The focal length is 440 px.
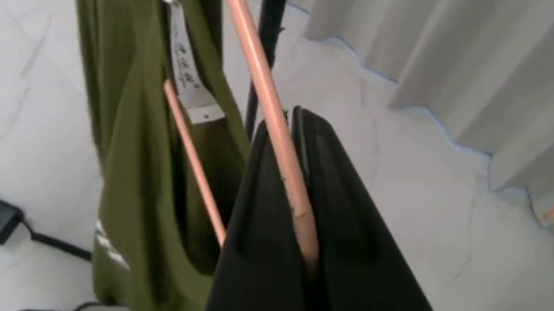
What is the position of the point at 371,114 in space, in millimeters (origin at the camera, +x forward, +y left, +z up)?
(1498, -319, 143)

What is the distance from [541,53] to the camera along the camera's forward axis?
1.098 m

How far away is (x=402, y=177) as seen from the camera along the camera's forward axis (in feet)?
4.567

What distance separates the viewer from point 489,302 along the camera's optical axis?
123.4cm

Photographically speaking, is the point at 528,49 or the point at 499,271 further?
the point at 499,271

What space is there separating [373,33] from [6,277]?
129.7cm

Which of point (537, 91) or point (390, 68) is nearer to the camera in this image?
point (537, 91)

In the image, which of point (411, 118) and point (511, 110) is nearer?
point (511, 110)

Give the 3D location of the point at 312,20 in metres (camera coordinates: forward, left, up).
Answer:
(1.543, -0.123, 0.483)

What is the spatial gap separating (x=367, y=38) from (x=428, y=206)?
23.34 inches

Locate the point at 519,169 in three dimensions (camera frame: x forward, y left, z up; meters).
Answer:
(1.293, -0.698, -0.039)

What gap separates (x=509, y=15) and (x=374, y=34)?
1.365 feet

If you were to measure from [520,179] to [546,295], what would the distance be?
329 millimetres

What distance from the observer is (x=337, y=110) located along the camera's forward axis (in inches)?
58.46

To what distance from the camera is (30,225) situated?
1.133 meters

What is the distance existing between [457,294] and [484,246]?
0.588 ft

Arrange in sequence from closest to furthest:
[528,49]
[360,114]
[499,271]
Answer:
1. [528,49]
2. [499,271]
3. [360,114]

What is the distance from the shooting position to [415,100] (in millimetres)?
1472

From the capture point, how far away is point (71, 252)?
1119 mm

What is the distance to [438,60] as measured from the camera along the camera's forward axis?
1321 millimetres

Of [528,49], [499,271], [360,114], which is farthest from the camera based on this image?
[360,114]

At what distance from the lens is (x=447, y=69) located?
1.343 metres

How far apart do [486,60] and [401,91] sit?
0.920 ft
